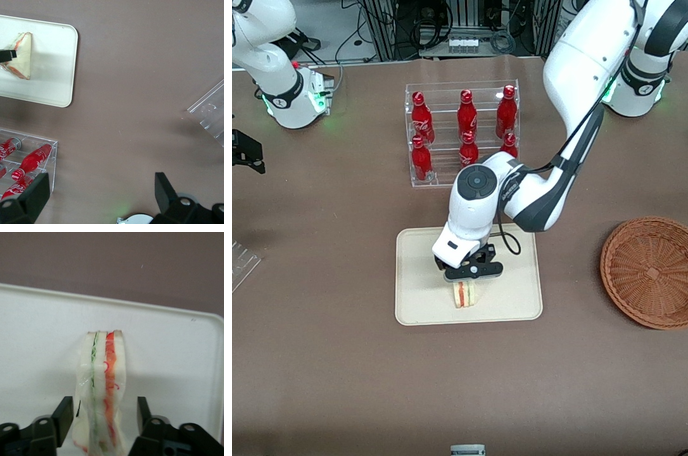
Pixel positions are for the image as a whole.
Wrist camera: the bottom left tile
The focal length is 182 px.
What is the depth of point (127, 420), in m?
0.25
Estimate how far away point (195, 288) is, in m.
0.26
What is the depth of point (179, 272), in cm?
25.6
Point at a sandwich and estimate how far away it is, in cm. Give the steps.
Position in the image: (104, 381)
Opposite edges: (74, 393), (124, 393)
Apparent span = 124 - 74 = 50 px
Actual span: about 5.3 cm
Depth = focal length * actual span / apparent span = 182 * 5.3 / 50 = 19.3 cm
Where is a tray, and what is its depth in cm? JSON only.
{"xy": [24, 335], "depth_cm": 22.8}
